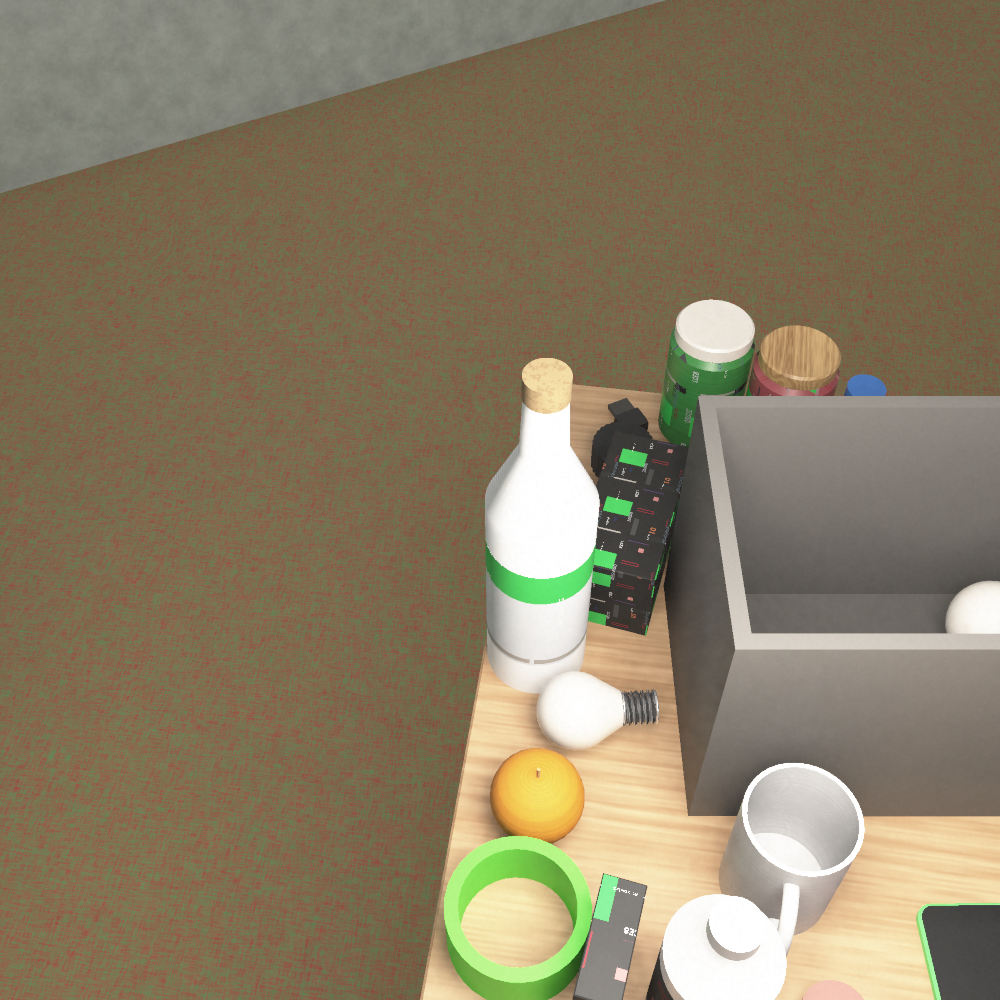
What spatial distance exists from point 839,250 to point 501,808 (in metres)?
2.200

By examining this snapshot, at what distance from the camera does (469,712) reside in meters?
1.950

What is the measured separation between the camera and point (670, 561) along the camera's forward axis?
3.045 ft

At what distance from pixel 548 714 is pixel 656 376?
5.511 feet

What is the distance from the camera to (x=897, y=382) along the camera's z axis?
2.435 metres

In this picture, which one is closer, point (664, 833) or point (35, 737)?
point (664, 833)

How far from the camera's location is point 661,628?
37.05 inches

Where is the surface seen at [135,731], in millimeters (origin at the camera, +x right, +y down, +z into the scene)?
(-593, 377, 1928)

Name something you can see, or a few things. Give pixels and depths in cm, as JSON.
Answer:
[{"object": "mug", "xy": [797, 837], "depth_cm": 82.0}, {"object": "bottle", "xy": [540, 540], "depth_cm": 75.8}]

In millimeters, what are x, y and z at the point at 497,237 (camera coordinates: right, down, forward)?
(-6, -606, 2735)

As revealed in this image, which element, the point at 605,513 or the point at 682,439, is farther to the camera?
the point at 682,439

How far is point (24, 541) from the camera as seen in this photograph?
7.138ft

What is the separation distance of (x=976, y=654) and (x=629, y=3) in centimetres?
308.4

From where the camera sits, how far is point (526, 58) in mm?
3225

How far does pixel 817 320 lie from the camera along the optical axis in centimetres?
255.5

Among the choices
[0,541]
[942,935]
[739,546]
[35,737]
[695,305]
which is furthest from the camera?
[0,541]

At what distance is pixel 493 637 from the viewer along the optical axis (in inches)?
34.57

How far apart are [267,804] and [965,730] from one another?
1.325 metres
